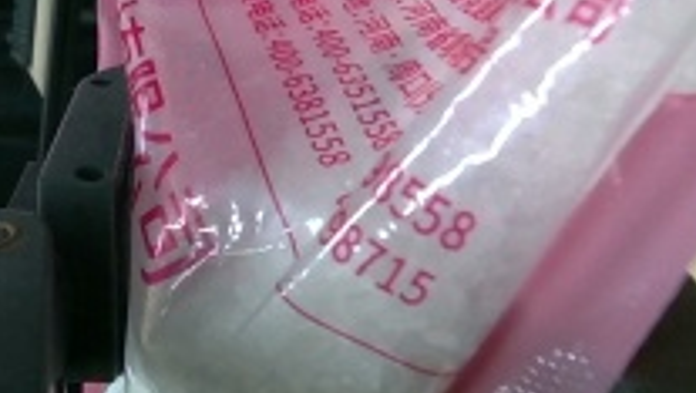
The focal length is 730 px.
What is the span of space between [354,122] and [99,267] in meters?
0.03

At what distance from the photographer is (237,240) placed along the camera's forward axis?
2.95 inches

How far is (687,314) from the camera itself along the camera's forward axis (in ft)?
0.24

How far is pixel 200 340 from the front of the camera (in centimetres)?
7.2

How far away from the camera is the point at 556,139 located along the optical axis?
0.206 ft

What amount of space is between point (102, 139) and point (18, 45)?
1556 millimetres

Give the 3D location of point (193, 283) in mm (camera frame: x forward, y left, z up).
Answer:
(74, 16, -9)

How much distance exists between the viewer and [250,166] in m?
0.08

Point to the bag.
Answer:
[435,58]

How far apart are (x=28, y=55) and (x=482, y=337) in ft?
4.96

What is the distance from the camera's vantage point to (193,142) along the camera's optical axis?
0.08 meters

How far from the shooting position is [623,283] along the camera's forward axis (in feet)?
0.21

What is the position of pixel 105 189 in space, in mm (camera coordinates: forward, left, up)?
(78, 27, 1)

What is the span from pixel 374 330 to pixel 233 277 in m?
0.02

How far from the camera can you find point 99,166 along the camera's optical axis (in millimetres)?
81
